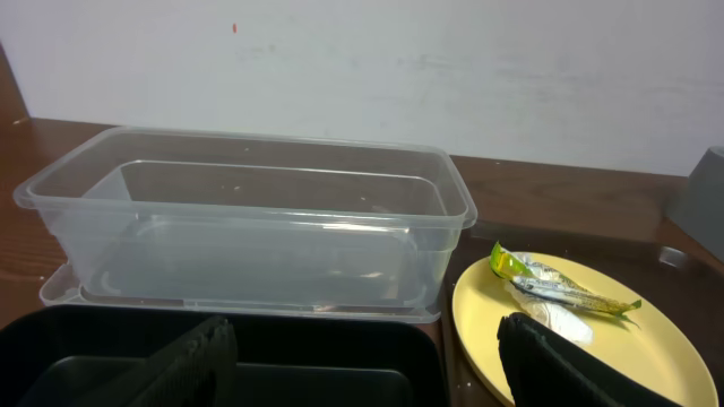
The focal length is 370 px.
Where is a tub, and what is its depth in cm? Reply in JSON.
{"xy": [250, 227], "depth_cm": 25.8}
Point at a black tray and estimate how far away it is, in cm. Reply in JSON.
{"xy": [318, 373], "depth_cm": 25.6}
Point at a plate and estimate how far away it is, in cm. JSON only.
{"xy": [487, 329], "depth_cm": 30.1}
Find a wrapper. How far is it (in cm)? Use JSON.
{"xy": [560, 287], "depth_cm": 29.9}
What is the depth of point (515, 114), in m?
0.58
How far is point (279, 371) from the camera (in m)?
0.26
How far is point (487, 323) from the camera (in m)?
0.31
